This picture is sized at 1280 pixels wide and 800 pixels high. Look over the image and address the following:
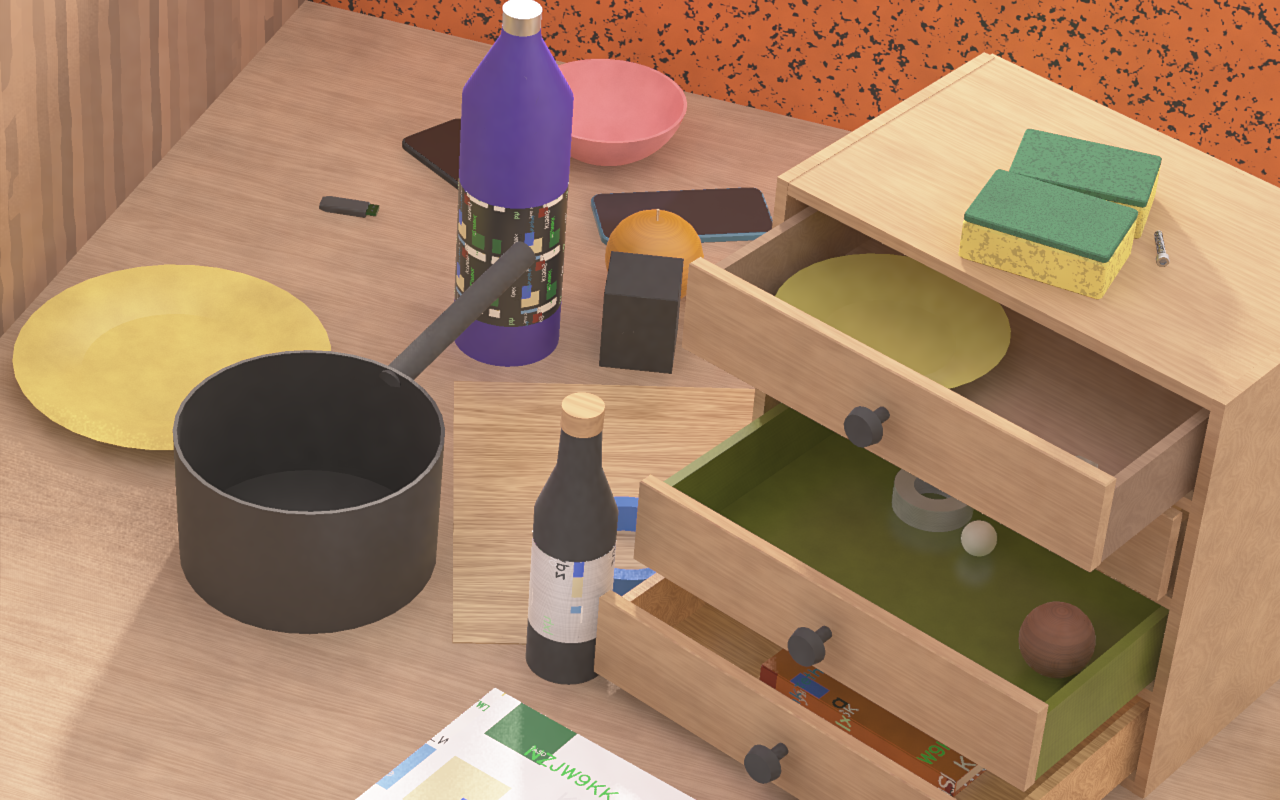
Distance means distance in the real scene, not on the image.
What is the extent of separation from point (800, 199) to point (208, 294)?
642 mm

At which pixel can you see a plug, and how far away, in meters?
(348, 206), 2.930 meters

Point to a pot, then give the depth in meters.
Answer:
(315, 462), 2.633 meters

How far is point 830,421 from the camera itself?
2280mm

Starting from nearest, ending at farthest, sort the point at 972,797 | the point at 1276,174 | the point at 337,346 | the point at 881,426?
the point at 881,426 → the point at 972,797 → the point at 337,346 → the point at 1276,174

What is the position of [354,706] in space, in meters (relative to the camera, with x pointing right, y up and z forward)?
(-0.205, -0.220, 2.428)

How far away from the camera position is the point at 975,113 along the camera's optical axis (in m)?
2.464

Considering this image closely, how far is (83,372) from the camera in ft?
8.924

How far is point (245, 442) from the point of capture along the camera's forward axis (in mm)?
2601

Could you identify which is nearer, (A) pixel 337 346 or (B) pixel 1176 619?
(B) pixel 1176 619

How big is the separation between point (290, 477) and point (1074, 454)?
2.180 feet

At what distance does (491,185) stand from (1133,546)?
25.57 inches

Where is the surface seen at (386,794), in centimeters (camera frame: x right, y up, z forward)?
(-17.3, -27.0, 231.8)

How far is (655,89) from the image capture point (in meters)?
3.066

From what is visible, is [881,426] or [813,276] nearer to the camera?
[881,426]

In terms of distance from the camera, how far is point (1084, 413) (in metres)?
2.315

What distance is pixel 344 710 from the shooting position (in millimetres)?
2423

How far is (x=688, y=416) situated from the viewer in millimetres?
2729

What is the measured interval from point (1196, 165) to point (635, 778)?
594 mm
